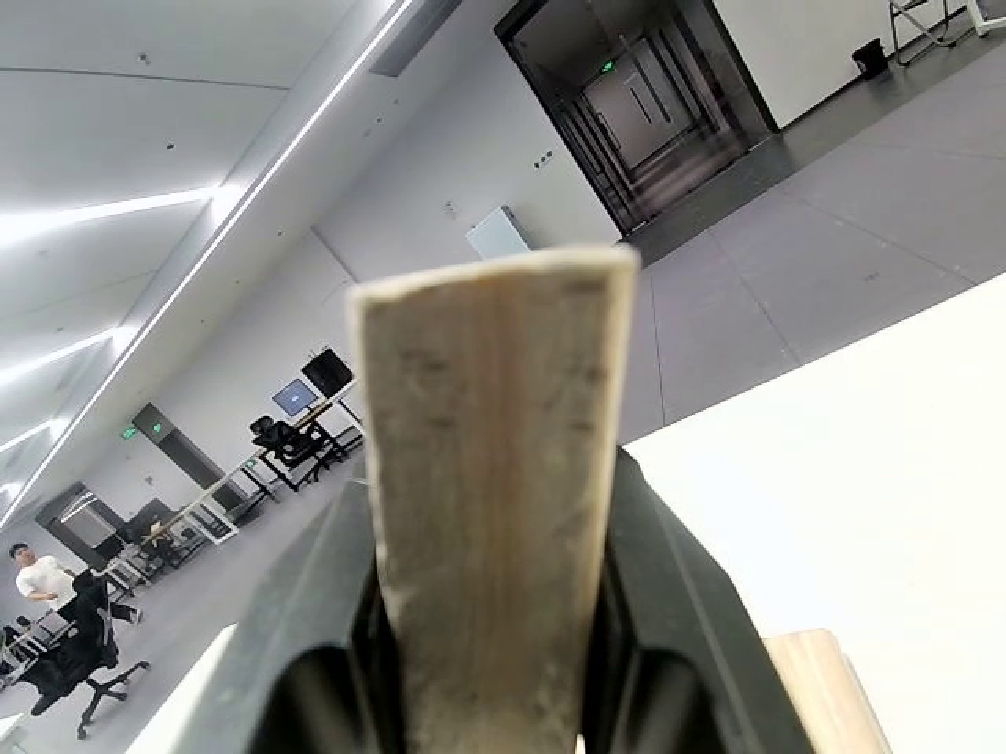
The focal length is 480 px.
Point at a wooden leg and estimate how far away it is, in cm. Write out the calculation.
Pixel: (494, 362)
Edge pixels: (371, 501), (609, 501)
Size in the image = 609 − 371 = 238 px
Physical size ≈ 2.7 cm
Distance from the camera = focal length × physical size / size in the image = 480 × 2.7 / 238 = 5.4 cm
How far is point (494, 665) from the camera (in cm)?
5.7
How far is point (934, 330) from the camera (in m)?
0.333
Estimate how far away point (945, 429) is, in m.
0.269
